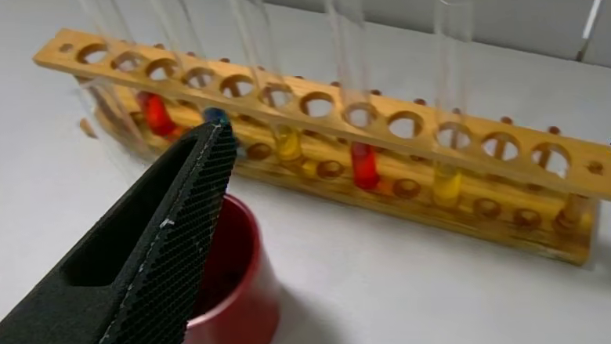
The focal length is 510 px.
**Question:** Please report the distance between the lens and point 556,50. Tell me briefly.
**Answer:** The camera is 44.8 cm from point 556,50.

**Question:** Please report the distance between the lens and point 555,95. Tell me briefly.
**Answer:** The camera is 42.3 cm from point 555,95.

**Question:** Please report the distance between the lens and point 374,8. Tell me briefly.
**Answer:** The camera is 50.9 cm from point 374,8.

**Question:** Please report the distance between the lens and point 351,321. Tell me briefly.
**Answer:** The camera is 33.1 cm from point 351,321.

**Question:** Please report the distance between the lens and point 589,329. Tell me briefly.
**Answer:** The camera is 30.0 cm from point 589,329.

